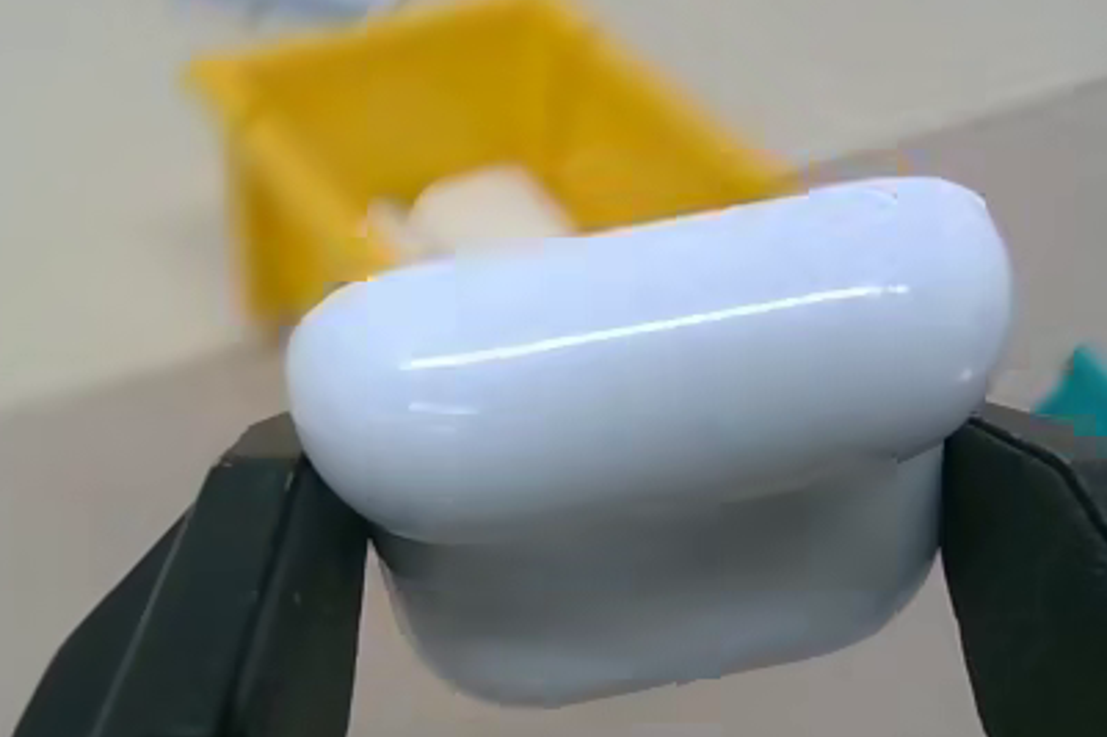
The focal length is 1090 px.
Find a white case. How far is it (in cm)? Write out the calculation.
Location: (655, 412)
Endpoints: (355, 507), (982, 393)
Size in pixels = √((982 − 355)² + (507 − 393)²) = 637 px
Real size ≈ 4.6 cm
Depth = focal length × real size ÷ size in pixels = 1090 × 4.6 ÷ 637 = 7.9 cm
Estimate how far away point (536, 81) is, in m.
0.328
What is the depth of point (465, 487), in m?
0.075
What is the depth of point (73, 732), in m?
0.062
